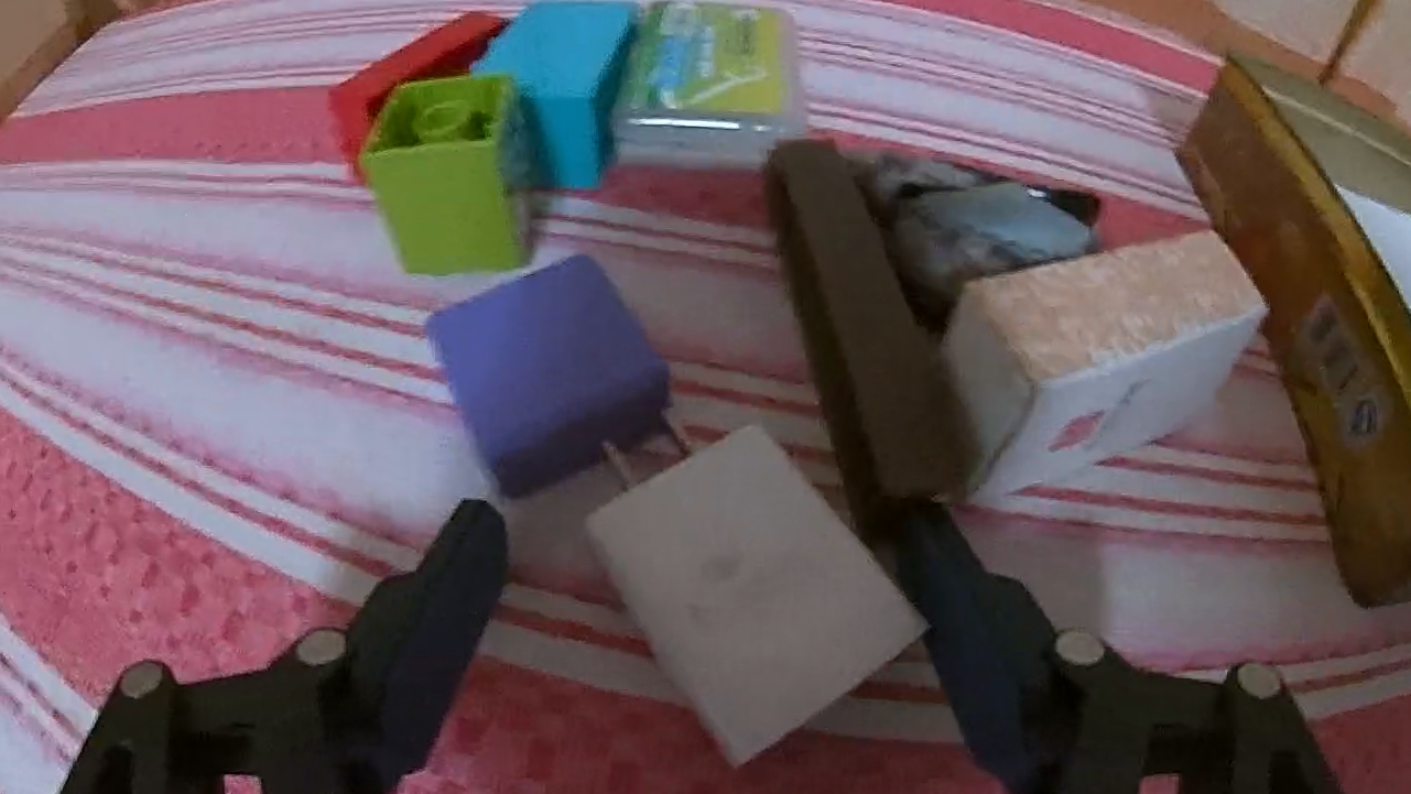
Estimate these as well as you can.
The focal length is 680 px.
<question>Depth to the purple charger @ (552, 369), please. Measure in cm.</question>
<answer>12.5</answer>
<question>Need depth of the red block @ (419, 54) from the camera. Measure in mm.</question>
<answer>178</answer>
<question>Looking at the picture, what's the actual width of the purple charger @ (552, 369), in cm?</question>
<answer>3.9</answer>
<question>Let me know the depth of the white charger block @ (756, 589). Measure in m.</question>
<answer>0.099</answer>
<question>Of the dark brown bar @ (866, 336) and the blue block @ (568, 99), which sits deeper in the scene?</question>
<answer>blue block</answer>
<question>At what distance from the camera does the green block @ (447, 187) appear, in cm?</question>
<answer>13.9</answer>
